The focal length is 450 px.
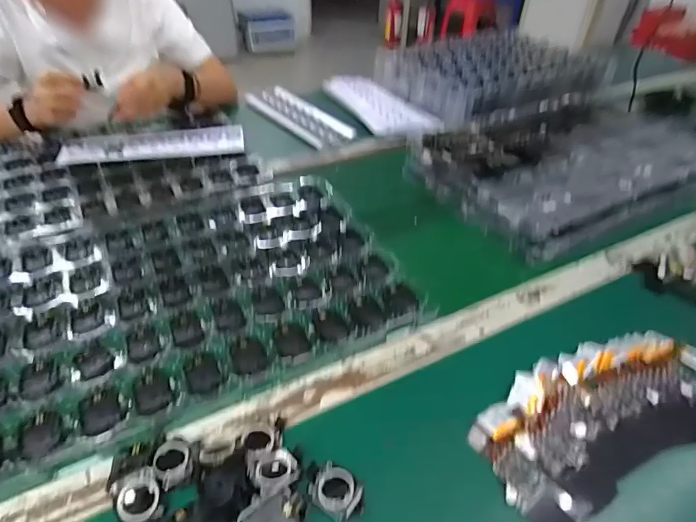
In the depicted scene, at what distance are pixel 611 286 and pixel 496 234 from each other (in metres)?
0.16

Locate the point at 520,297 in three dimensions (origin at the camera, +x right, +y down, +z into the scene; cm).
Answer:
(21.3, 4.5, 55.5)

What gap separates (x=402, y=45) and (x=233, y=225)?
73.6 centimetres

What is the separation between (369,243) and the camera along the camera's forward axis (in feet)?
1.98

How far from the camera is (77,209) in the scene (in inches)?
25.03

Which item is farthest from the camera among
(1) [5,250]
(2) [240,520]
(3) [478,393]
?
(1) [5,250]

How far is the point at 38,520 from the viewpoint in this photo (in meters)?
0.35

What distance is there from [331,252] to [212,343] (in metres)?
0.20

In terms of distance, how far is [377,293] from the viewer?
0.54m

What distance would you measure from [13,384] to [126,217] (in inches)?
10.68

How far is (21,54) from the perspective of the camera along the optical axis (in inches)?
33.33

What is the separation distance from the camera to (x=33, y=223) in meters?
0.61

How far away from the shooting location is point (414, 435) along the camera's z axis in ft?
1.72

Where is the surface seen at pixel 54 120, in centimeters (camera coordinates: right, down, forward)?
(-48.2, -23.1, 74.1)

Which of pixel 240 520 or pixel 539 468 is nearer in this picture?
pixel 240 520

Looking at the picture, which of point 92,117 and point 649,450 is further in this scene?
point 92,117

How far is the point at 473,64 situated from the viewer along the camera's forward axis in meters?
1.05

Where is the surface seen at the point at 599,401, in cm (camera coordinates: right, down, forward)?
(24.4, 13.6, 43.6)

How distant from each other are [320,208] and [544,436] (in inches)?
16.57

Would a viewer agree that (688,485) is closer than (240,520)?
No

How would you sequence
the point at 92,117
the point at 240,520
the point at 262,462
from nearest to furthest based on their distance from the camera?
the point at 240,520 → the point at 262,462 → the point at 92,117

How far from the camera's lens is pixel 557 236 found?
592mm

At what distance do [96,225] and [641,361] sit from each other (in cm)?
68.4
